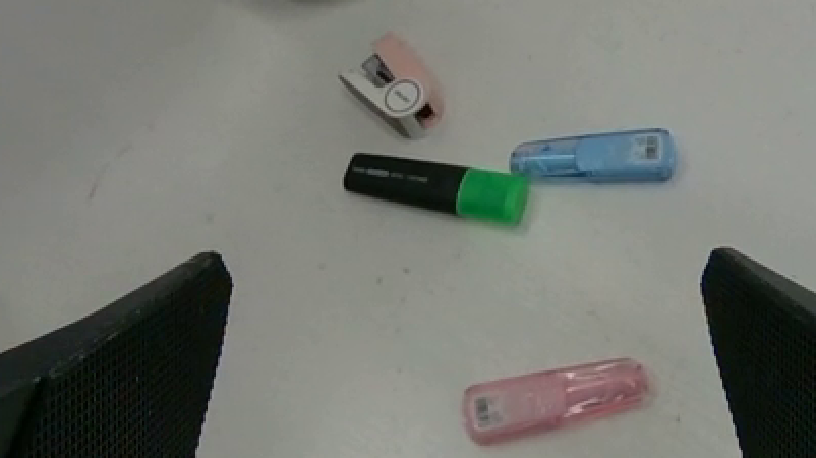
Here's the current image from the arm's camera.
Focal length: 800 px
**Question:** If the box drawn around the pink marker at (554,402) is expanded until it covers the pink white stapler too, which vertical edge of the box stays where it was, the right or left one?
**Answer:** right

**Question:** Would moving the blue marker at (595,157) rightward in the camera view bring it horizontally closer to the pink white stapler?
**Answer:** no

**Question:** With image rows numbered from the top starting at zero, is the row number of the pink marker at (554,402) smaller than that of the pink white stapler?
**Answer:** no

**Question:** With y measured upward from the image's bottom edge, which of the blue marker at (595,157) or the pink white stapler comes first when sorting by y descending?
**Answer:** the pink white stapler

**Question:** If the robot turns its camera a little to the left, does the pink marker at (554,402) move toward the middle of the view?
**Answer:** no

